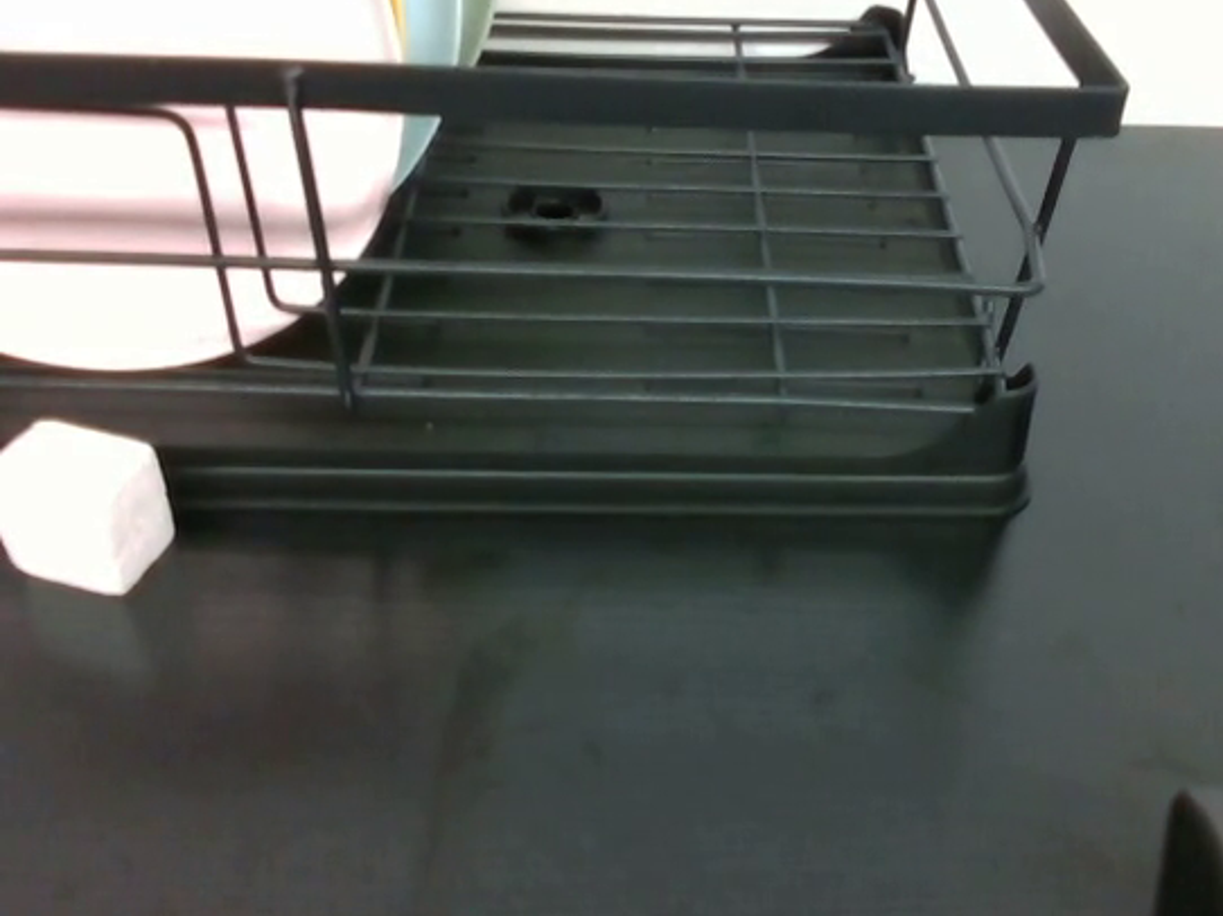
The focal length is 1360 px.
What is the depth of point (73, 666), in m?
0.357
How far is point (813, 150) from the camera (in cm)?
58.6
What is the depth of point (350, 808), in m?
0.329
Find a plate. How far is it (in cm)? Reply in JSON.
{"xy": [86, 181], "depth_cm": 42.9}
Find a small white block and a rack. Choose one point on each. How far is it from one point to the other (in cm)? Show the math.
Small white block: pixel (86, 524), depth: about 36.3 cm
Rack: pixel (660, 283), depth: about 49.4 cm
Offset across the image: about 16.9 cm
Depth offset = 49.4 - 36.3 = 13.1 cm
Straight-line distance = sqrt(offset across the image^2 + depth offset^2) = sqrt(16.9^2 + 13.1^2) = 21.4 cm
